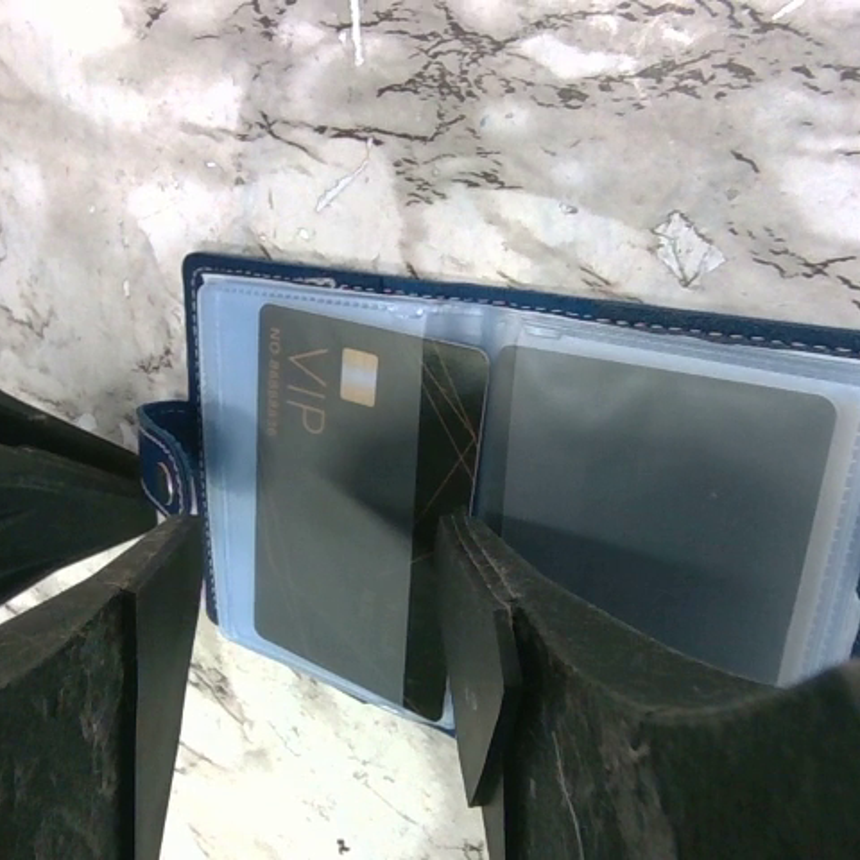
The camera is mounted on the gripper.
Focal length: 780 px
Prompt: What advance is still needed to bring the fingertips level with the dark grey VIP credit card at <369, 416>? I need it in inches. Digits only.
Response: 0.9

